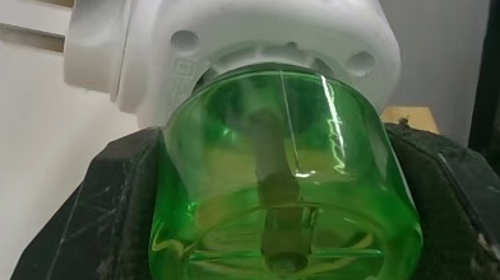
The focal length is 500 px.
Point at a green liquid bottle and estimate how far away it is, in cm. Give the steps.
Position in the image: (287, 220)
Endpoints: (159, 184), (417, 216)
Apparent size = sqrt((417 - 159)**2 + (216 - 184)**2) = 260 px
Physical size ~ 4.0 cm
Distance from the camera = focal length * physical size / apparent size = 500 * 4.0 / 260 = 7.7 cm
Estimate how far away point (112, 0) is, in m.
0.103
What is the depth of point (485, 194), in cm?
6.8
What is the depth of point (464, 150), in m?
0.078
